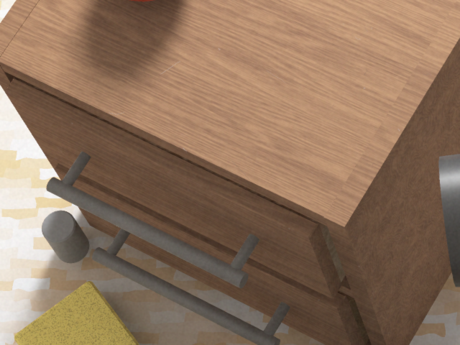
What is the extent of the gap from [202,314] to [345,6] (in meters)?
0.266

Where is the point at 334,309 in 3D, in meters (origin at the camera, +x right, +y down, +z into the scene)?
(0.072, 0.094, 1.343)

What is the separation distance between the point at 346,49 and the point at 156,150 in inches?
5.54

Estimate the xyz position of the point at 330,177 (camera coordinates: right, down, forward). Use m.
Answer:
(0.063, 0.003, 1.228)

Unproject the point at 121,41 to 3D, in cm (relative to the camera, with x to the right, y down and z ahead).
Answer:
(-7.3, -8.7, 130.2)

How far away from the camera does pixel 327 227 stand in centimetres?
125.9

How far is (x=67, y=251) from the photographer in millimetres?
1509

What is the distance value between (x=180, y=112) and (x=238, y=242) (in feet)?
0.367

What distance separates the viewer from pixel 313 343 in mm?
1461

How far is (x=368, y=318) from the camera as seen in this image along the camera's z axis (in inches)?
53.60

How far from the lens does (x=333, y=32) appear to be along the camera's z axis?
1273mm

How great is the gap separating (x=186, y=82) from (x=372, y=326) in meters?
0.231

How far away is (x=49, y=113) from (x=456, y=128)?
27.5 centimetres

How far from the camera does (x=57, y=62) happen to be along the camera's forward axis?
1.305m

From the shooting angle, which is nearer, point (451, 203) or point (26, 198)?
point (451, 203)

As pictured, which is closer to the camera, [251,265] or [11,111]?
[251,265]

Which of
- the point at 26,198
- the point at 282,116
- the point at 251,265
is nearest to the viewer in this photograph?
the point at 282,116

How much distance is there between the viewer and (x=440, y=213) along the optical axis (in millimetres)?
1376

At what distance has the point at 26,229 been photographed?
1.551m

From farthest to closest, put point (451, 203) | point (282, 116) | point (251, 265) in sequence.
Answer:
1. point (251, 265)
2. point (282, 116)
3. point (451, 203)

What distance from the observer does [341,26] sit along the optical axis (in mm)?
1274

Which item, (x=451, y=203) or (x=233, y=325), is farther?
(x=233, y=325)

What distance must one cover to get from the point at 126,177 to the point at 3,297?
0.233 meters
